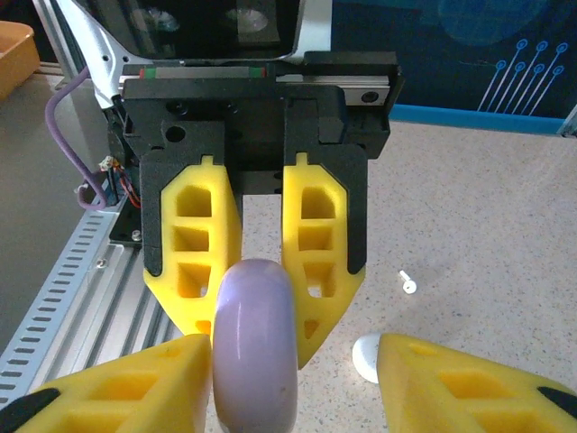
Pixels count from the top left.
depth to the spot at (311,345):
104 mm
3D distance between the spot at (137,212) and the spot at (358,180):
407 mm
more distant: the spot at (87,133) or the spot at (325,69):
The spot at (87,133)
farther-by the spot at (438,313) vs the spot at (358,180):
293 mm
nearer to lens (the spot at (137,212) / the spot at (14,300)):
The spot at (14,300)
